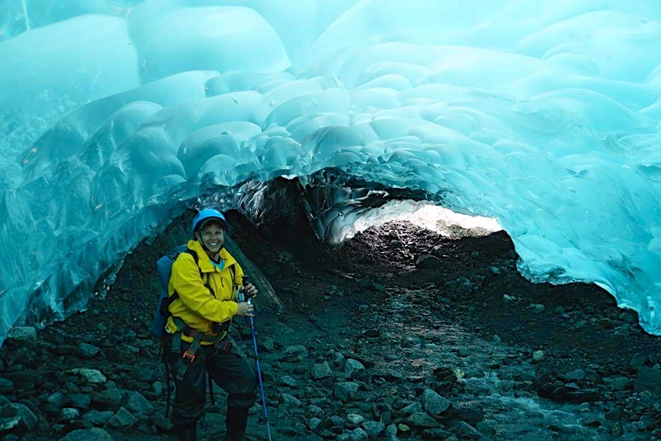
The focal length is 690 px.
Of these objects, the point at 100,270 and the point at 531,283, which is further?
the point at 531,283

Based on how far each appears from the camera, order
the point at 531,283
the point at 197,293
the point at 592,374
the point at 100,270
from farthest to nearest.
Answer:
the point at 531,283 > the point at 592,374 > the point at 100,270 > the point at 197,293

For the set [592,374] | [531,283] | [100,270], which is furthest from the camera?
[531,283]

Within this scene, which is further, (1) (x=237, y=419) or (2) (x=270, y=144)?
(2) (x=270, y=144)

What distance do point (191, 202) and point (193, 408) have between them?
16.9 feet

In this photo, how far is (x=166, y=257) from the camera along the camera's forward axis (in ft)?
13.5

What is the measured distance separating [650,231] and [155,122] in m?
3.99

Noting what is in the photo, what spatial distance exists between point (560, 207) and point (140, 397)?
3.80m

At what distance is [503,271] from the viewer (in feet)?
41.5

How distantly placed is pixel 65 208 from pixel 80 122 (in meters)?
0.65

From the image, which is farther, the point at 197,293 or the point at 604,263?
the point at 604,263

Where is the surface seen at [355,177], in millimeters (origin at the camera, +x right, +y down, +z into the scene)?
(433, -741, 11805)

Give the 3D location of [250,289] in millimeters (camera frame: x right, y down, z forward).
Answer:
(-492, 428, 4246)

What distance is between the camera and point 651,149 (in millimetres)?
5418

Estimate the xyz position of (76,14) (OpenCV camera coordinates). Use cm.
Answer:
(-191, -154, 515)

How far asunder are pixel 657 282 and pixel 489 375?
9.05 ft

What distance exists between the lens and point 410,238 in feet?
53.8

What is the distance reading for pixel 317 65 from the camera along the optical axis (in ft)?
18.7

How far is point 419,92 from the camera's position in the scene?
569cm

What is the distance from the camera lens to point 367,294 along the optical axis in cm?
1178

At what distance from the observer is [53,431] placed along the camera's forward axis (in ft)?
16.2

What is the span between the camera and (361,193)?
13172mm

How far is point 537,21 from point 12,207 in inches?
173
